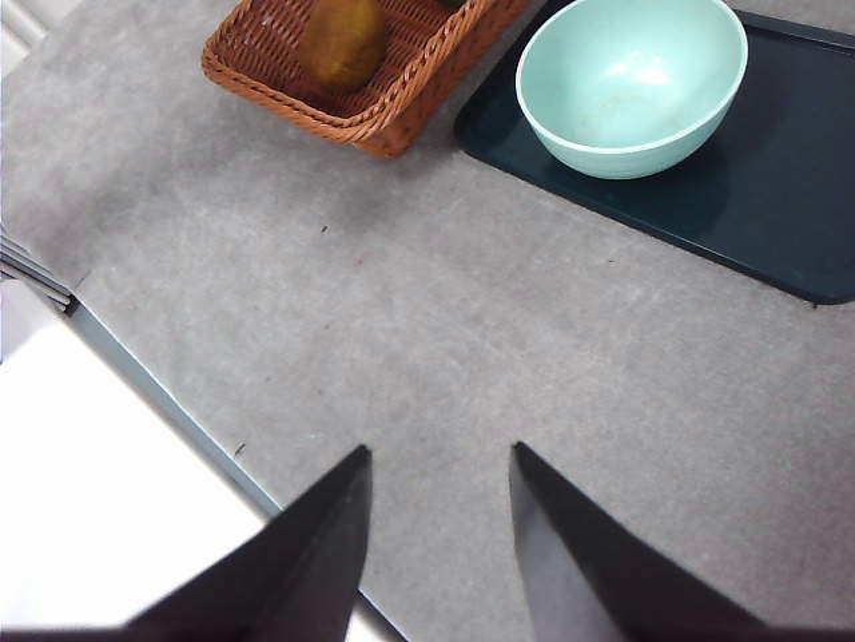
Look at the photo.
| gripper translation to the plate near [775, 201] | right: 7.2 inches / up: 0.5 inches / forward: 8.9 inches |
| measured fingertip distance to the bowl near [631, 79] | 13.6 inches |
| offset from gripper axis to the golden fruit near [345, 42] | left: 2.6 inches / up: 4.0 inches |
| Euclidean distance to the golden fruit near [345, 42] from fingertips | 15.4 inches |
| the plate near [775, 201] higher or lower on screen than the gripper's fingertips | higher |
